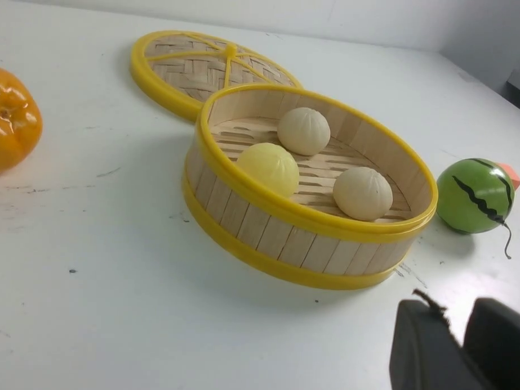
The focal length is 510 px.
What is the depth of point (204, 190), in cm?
40.2
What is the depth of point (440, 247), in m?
0.504
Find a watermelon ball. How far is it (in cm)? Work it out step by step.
Position in the image: (476, 189)
Endpoints: (475, 233), (476, 158)
Span in the image = sqrt((476 - 475)**2 + (233 - 158)**2) = 75 px
Physical span ~ 7.4 cm
Distance from the camera = focal length * physical span / span in the image = 510 * 7.4 / 75 = 50.3 cm
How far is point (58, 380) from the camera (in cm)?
27.6
